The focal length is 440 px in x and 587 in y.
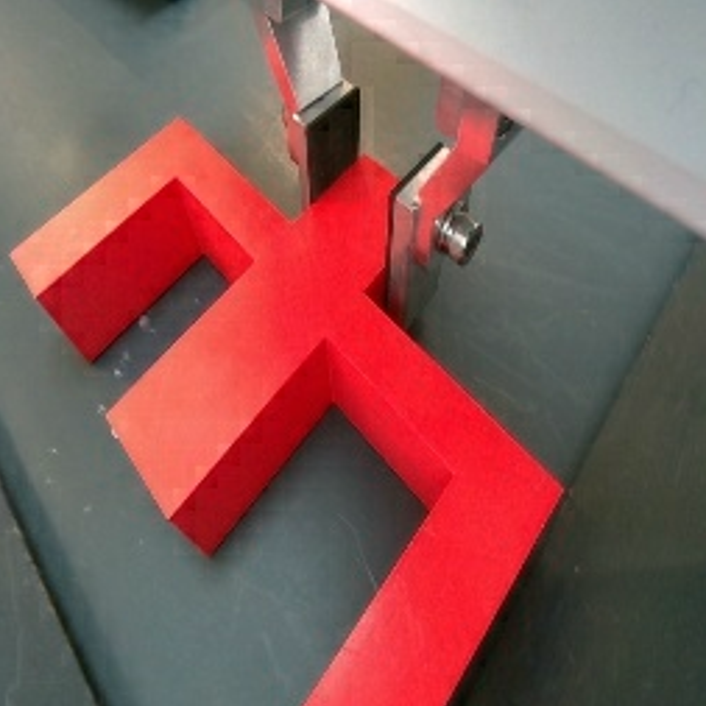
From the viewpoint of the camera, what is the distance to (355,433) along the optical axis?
5.62 inches

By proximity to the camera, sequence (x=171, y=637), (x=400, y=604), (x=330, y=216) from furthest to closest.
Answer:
(x=330, y=216), (x=171, y=637), (x=400, y=604)

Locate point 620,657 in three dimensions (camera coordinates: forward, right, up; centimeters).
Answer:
(9.2, 5.6, -4.8)

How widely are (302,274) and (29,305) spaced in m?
0.118

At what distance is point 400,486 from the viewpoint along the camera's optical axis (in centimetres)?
13.5

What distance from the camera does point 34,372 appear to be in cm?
15.8

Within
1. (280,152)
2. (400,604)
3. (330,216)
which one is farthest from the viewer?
(280,152)

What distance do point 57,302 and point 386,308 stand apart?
113mm

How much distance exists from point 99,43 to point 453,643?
286mm

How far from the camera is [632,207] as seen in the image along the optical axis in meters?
0.178

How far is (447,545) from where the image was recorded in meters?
0.104

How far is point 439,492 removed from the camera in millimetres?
123

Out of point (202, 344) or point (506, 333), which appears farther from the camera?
point (506, 333)

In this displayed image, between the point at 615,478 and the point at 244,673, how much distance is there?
0.354 ft

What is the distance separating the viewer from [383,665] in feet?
0.312

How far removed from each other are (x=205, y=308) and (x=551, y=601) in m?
0.137

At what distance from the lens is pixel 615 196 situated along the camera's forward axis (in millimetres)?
180

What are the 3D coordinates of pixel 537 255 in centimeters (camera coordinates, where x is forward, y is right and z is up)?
(16.9, 7.1, 2.8)

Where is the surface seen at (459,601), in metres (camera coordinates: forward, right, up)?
(0.100, 0.024, -0.043)

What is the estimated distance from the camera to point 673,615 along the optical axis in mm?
90

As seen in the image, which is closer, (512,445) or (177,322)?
(512,445)

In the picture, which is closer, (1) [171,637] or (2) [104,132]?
(1) [171,637]
